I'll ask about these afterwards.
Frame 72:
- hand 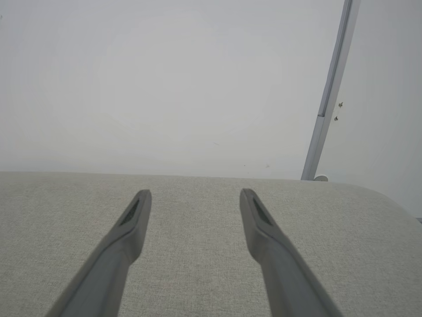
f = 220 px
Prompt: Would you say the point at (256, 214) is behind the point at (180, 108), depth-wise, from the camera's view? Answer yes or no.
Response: no

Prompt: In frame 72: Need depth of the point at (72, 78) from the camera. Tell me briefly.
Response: Around 20.4 in.

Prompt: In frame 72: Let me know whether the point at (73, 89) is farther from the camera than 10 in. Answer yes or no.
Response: yes

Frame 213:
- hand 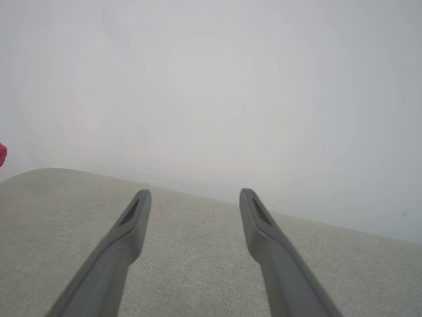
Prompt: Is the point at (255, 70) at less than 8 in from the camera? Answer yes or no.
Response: no

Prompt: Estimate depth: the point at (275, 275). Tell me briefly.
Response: Close to 2.7 in.

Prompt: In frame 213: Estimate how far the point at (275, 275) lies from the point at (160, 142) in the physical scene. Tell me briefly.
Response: Around 20.6 in, point to point.

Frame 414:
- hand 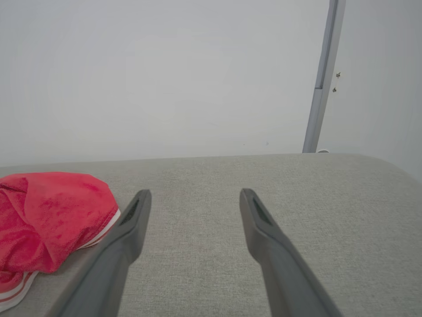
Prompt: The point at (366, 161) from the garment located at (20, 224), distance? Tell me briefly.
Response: Best guess: 21.7 in.

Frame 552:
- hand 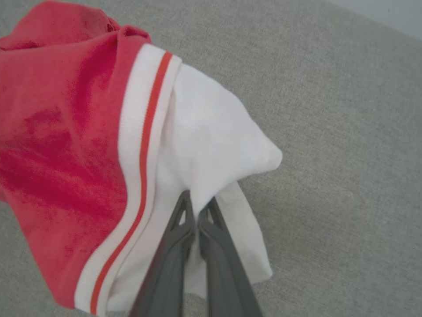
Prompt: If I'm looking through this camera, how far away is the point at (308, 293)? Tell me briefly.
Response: About 6.3 in.

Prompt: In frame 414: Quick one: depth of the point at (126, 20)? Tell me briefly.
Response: Roughly 18.8 in from the viewpoint.

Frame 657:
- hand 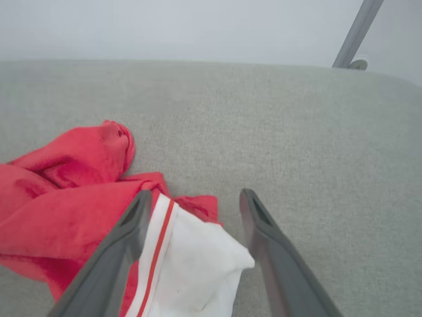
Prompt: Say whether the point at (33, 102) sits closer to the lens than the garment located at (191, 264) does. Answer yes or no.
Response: no

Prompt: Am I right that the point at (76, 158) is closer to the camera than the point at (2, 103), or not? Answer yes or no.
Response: yes

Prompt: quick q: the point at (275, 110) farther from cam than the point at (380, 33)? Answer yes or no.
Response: no

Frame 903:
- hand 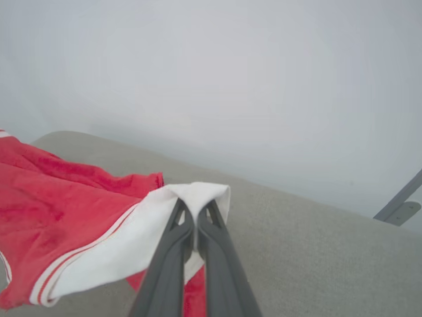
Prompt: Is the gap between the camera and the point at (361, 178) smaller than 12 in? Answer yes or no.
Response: no

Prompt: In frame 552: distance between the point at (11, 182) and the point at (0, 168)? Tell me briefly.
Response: I'd say 0.5 in.

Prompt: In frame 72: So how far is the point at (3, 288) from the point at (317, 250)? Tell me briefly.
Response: I'd say 14.9 in.

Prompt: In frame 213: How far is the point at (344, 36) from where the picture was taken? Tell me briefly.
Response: The camera is 14.6 in from the point at (344, 36).

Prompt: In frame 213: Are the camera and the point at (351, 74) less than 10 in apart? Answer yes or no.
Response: no

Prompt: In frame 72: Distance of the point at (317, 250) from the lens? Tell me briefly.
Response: Its depth is about 11.6 in.

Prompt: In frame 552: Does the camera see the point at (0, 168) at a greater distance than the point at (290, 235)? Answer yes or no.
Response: no

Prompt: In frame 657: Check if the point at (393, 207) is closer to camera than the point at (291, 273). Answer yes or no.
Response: no

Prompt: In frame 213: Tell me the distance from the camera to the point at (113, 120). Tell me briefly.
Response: It's 22.9 in away.

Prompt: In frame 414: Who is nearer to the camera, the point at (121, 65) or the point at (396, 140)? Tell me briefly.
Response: The point at (121, 65) is in front.

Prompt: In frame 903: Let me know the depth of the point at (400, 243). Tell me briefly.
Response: Depth: 16.4 in.

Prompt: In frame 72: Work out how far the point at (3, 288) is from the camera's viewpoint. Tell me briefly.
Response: Estimated at 8.6 in.

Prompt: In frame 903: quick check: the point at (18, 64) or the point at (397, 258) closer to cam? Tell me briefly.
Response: The point at (397, 258) is closer to the camera.

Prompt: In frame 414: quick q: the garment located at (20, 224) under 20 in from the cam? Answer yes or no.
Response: yes

